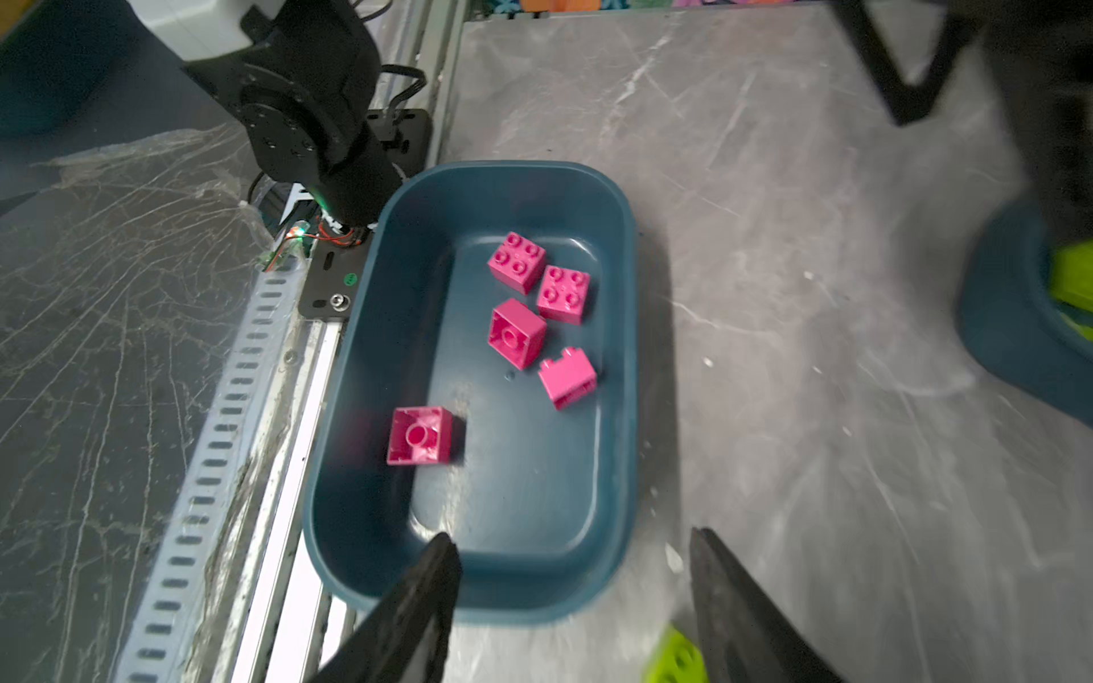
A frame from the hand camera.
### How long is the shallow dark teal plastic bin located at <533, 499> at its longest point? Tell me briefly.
Around 25 centimetres long.

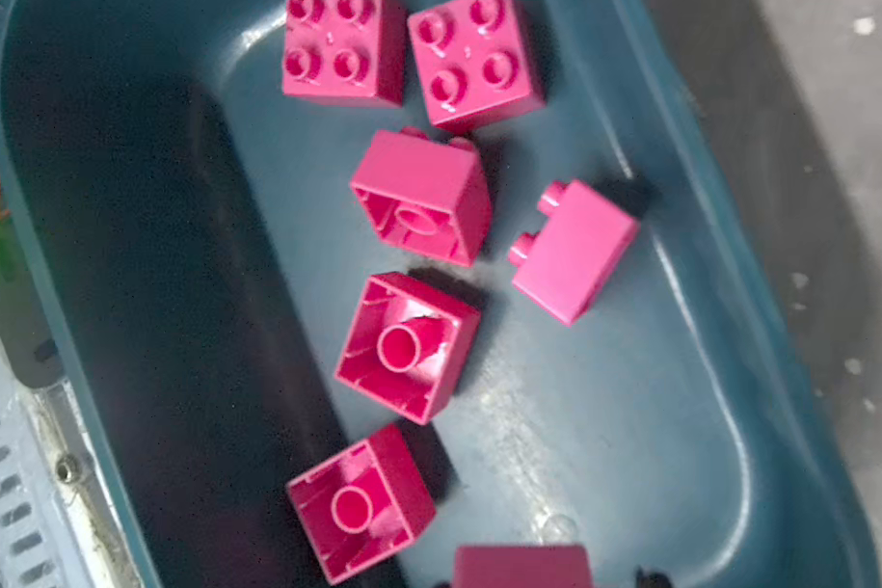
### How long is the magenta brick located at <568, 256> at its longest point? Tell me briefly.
Around 3 centimetres long.

